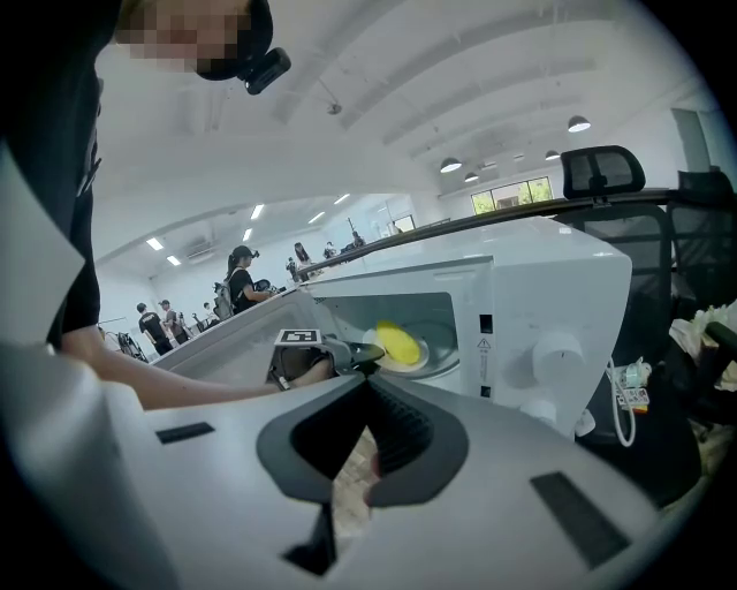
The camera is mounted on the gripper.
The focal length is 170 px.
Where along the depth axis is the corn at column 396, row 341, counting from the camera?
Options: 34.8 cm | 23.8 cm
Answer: 34.8 cm
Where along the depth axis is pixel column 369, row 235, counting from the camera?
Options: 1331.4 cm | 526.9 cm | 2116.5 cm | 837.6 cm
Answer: 526.9 cm
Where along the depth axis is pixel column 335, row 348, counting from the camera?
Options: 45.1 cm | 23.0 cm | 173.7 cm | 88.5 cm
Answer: 23.0 cm
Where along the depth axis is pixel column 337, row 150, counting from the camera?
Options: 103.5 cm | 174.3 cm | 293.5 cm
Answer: 293.5 cm
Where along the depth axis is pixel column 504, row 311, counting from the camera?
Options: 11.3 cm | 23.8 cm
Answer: 11.3 cm
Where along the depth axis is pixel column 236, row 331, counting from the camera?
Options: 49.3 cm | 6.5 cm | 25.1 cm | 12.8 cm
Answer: 25.1 cm
